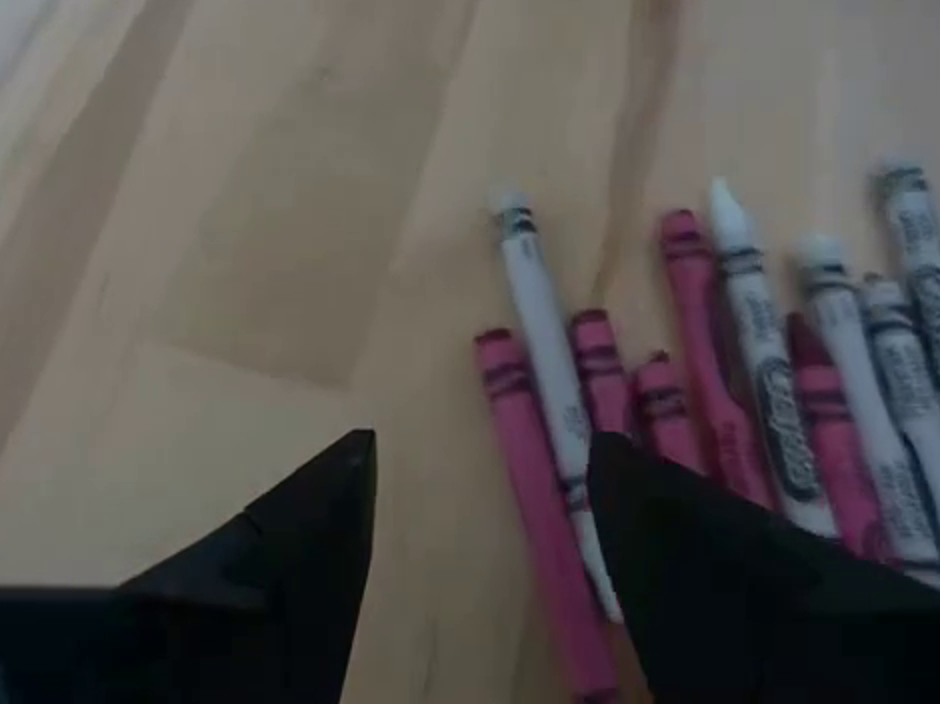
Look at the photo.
Input: Cropping slivers off the image's lower edge, which object is lost sooner, the silvery-grey crayon at pixel 901,181 or the pinkish-red crayon at pixel 831,425?
Output: the pinkish-red crayon
Input: If a tool sweeps the pink crayon at pixel 577,627 rightward in the camera image, does the pink crayon at pixel 577,627 get closer to the pinkish-red crayon at pixel 831,425?
Output: yes
Input: Of the pinkish-red crayon at pixel 831,425 and the pink crayon at pixel 577,627, how many sit further left in the photo than the pink crayon at pixel 577,627: none or one?
Output: none
Input: To spot the silvery-grey crayon at pixel 901,181 near the beginning of an edge-to-edge sweep of the photo, should the sweep begin at the right or left edge?
Output: right
Input: With y measured downward from the top of the image, whose center has the lower y number, the pinkish-red crayon at pixel 831,425 or the pink crayon at pixel 577,627?
Output: the pinkish-red crayon
